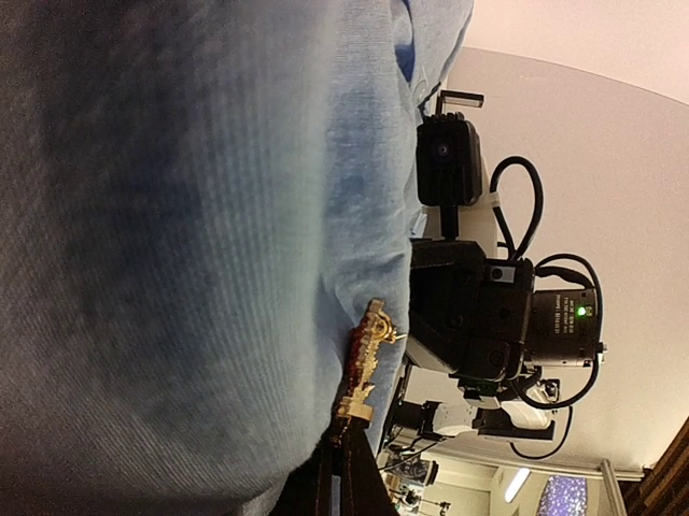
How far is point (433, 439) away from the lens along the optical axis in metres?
0.693

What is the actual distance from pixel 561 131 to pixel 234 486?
33.54 inches

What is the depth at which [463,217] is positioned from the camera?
20.6 centimetres

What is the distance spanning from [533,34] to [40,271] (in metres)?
0.724

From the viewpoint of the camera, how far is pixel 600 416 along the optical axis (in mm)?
771

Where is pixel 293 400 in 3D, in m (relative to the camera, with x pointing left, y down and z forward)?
(0.008, 0.031, 0.072)

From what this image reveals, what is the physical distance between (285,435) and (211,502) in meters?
0.022

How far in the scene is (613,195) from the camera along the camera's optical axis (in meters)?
0.656

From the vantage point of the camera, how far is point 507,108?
27.36 inches

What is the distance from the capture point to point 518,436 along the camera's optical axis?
41.1cm

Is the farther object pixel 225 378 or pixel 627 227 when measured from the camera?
pixel 627 227

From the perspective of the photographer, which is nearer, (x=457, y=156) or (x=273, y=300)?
(x=273, y=300)

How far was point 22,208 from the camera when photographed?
4.0cm

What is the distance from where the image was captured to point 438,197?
20.1cm

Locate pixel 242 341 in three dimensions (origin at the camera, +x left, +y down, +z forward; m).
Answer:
(0.016, 0.016, 0.063)

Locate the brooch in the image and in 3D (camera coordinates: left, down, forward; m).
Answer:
[364,360], at (-0.009, 0.031, 0.102)

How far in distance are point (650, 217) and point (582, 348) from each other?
0.729 meters

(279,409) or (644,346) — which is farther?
(644,346)
